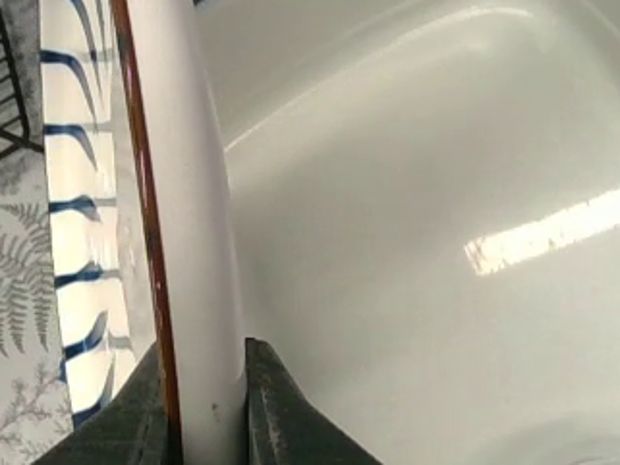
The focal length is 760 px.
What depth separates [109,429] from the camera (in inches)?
3.69

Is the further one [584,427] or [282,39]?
[282,39]

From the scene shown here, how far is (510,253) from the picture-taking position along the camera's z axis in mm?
367

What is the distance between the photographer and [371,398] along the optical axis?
1.234ft

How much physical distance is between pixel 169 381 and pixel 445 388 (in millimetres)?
283

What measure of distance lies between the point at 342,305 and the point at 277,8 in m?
0.148

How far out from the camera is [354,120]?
400mm

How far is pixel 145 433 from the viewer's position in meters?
0.094

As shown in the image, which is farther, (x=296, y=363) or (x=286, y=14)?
(x=296, y=363)

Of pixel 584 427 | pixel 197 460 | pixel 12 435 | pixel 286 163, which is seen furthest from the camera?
pixel 12 435

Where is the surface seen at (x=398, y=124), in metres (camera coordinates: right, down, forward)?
(0.044, -0.054, 0.393)

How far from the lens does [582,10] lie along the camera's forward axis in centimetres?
35.6

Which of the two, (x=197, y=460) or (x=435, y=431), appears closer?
(x=197, y=460)

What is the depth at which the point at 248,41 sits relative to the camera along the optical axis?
14.66 inches

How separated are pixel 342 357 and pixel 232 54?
0.160 metres

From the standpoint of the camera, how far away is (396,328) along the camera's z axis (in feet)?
1.240

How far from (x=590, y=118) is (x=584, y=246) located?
5.9cm

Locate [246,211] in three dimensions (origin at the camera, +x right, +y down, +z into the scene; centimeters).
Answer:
(-3.5, -1.1, 41.0)

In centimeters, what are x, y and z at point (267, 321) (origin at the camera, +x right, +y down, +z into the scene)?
(-2.3, 4.7, 39.8)

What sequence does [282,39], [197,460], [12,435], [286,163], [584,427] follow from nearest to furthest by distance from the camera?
1. [197,460]
2. [584,427]
3. [282,39]
4. [286,163]
5. [12,435]

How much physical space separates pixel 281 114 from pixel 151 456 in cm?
33.8

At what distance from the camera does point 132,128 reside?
10.3 centimetres

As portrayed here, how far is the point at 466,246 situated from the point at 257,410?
0.924 ft
